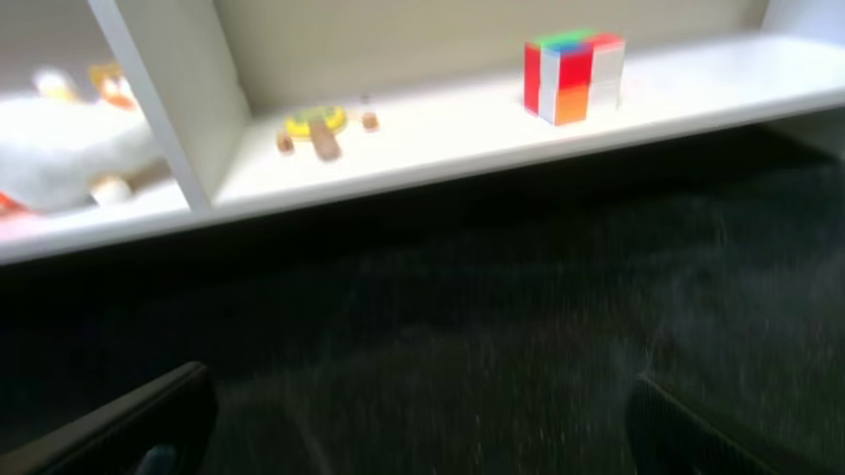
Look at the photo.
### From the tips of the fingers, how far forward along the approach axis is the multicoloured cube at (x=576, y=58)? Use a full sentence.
The forward distance from the fingertips along the tool axis to the multicoloured cube at (x=576, y=58) is 23.5 cm.

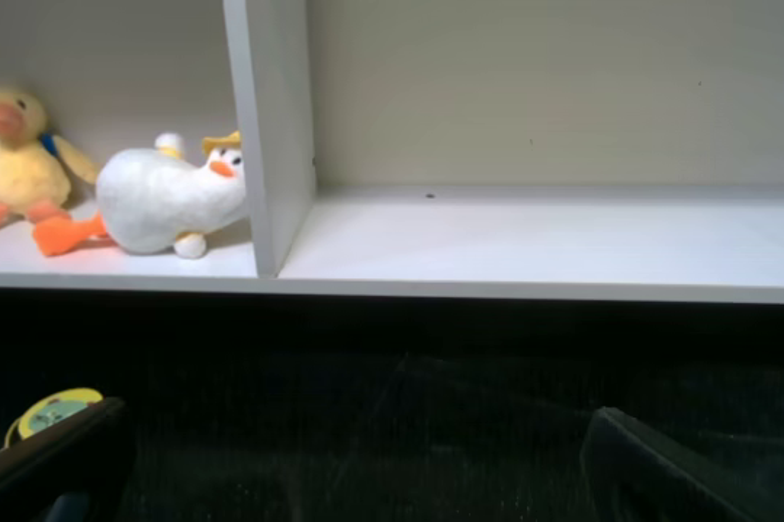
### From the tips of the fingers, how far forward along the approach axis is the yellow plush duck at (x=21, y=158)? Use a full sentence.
The forward distance from the fingertips along the tool axis to the yellow plush duck at (x=21, y=158) is 31.7 cm.

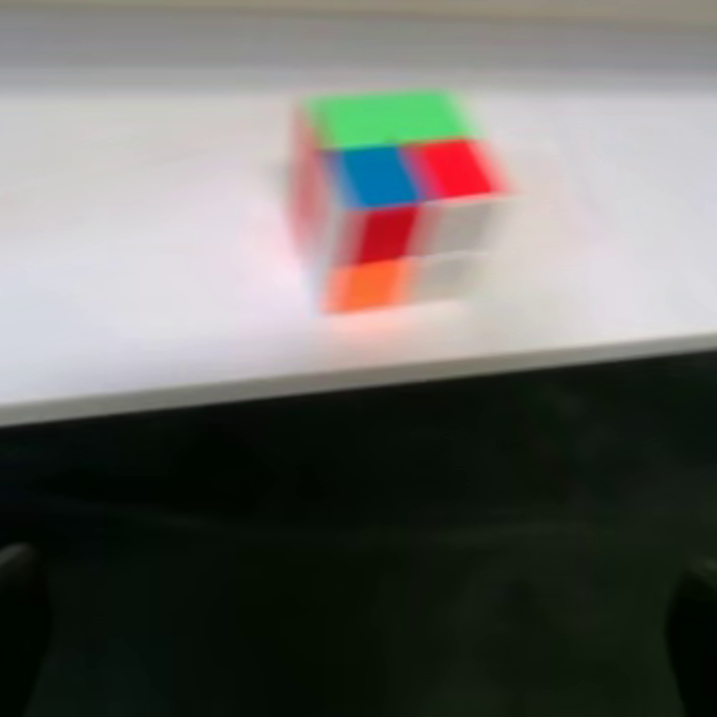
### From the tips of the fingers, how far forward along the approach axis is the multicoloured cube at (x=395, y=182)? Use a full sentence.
The forward distance from the fingertips along the tool axis to the multicoloured cube at (x=395, y=182) is 11.8 cm.

